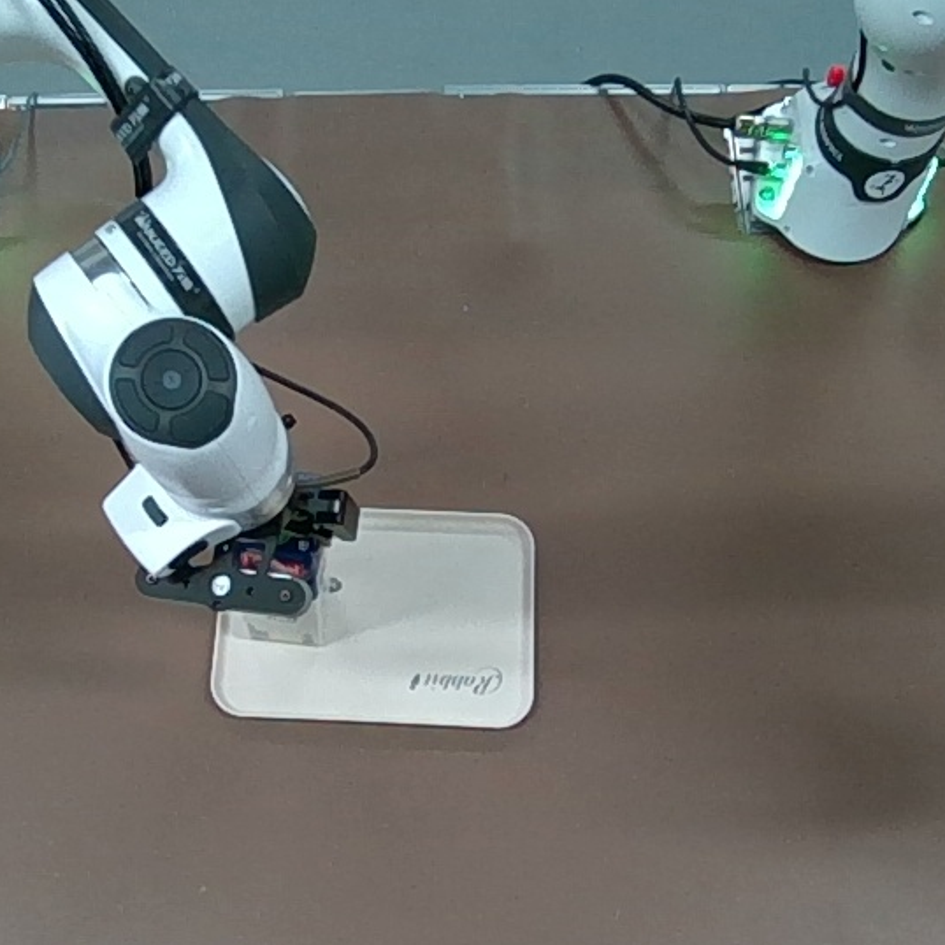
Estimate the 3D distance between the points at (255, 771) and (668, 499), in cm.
49.4
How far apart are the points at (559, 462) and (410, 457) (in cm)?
15.3
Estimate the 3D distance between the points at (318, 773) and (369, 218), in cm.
62.4
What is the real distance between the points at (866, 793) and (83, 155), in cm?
108.2
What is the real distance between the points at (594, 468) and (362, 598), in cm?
27.7
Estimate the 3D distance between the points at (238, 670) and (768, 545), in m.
0.538
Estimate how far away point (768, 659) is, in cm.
110.5
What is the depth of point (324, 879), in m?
1.047
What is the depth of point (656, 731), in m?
1.082
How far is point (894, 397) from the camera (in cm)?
120.5
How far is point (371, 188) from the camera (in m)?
1.300
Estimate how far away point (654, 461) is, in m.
1.185
